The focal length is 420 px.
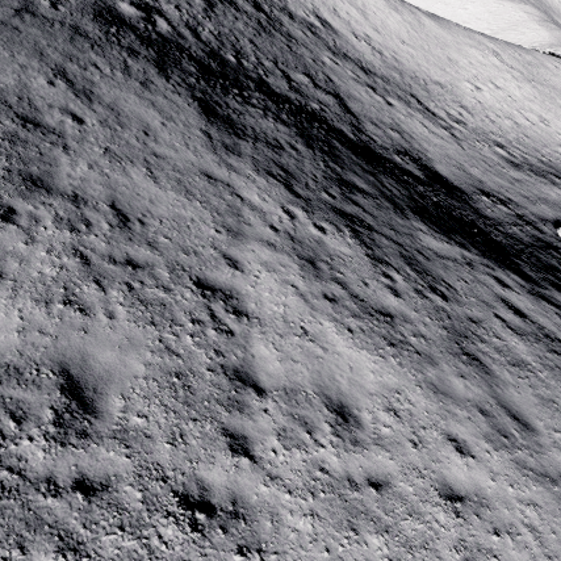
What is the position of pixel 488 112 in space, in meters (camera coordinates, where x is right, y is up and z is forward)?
(16.69, 13.44, 32.78)

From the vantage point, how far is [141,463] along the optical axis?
231 inches

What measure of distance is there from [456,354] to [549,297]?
5889 millimetres

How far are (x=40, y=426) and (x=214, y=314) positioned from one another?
330cm

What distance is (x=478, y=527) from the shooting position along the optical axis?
253 inches

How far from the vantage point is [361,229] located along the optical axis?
40.5 feet

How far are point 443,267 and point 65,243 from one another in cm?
977

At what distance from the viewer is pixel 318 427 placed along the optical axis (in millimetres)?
7029

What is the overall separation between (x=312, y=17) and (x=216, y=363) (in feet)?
104

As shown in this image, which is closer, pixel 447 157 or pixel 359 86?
pixel 447 157

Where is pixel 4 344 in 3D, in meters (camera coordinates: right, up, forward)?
(-3.98, -0.95, 6.48)

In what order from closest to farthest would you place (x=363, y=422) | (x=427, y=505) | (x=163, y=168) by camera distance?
(x=427, y=505) < (x=363, y=422) < (x=163, y=168)

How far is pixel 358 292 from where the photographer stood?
10028 millimetres

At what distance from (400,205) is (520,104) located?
2987 centimetres

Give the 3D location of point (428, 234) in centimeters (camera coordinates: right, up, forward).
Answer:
(498, 153, 1369)

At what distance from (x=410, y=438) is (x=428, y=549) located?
179 cm

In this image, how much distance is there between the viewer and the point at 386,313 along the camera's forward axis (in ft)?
32.0

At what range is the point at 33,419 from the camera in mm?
5866

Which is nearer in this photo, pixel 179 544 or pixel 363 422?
pixel 179 544

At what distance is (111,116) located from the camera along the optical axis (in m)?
11.8

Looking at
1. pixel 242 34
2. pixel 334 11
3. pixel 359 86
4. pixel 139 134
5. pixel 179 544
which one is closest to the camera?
pixel 179 544

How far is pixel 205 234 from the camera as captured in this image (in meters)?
9.78
